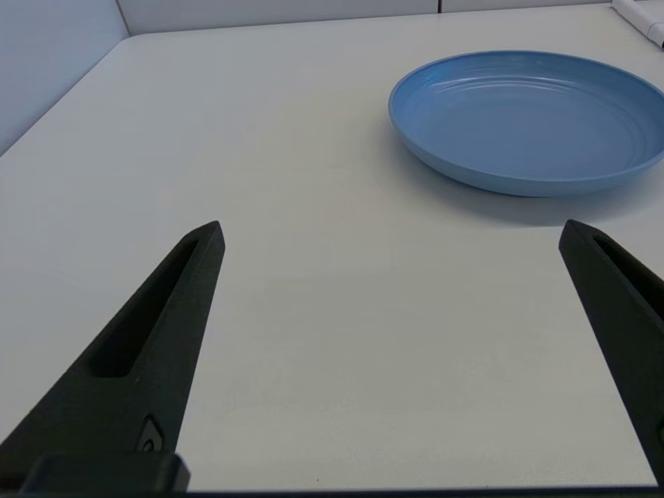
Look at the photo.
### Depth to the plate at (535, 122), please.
13.4 in

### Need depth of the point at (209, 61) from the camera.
20.8 in

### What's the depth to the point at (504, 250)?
9.9 in

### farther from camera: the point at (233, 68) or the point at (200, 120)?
the point at (233, 68)

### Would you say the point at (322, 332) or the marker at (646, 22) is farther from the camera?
the marker at (646, 22)

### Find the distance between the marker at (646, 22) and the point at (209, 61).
19.1 in

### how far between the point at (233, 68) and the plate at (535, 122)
13.1 in

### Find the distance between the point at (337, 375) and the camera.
8.1 in

